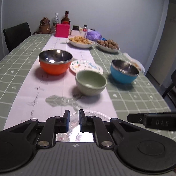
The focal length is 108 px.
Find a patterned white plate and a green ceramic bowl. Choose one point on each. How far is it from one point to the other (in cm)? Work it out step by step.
Patterned white plate: at (83, 65), depth ≈ 49.0 cm
Green ceramic bowl: at (91, 82), depth ≈ 36.7 cm
Difference in the image plane ≈ 8.6 cm
Depth difference = 49.0 - 36.7 = 12.3 cm
Straight-line distance = sqrt(difference in the image plane^2 + depth difference^2) = sqrt(8.6^2 + 12.3^2) = 15.0 cm
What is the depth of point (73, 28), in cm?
97.6
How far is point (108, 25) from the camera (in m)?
1.041
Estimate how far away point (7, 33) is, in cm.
54.4
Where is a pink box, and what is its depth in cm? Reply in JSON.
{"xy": [62, 30], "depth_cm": 84.1}
